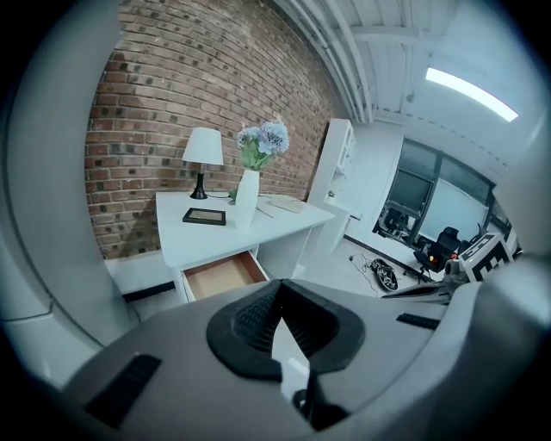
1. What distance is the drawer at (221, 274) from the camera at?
0.52 meters
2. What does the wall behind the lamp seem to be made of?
Brick
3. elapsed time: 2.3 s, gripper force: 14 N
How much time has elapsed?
2.3 s
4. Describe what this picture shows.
A wide, fisheye view of a room shows a white desk with an open drawer, a lamp, a dark frame and a vase of flowers, with windows and an office chair in the background.
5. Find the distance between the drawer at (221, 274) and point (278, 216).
0.40 meters
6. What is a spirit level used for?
It is used to check whether a surface is perfectly horizontal or vertical.
